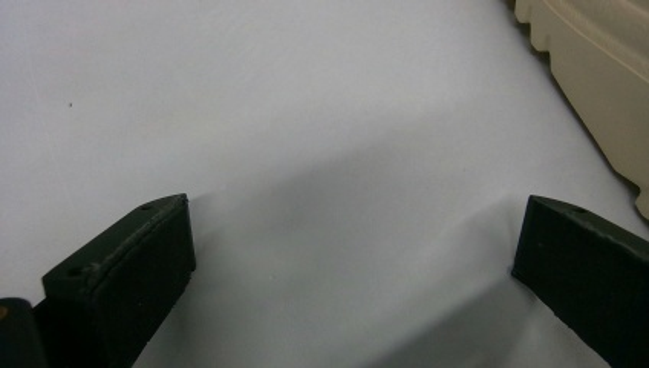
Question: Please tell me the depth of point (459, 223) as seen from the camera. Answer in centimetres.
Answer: 11.4 cm

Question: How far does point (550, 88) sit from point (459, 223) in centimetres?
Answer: 7.8 cm

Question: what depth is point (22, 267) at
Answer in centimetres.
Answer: 10.4 cm

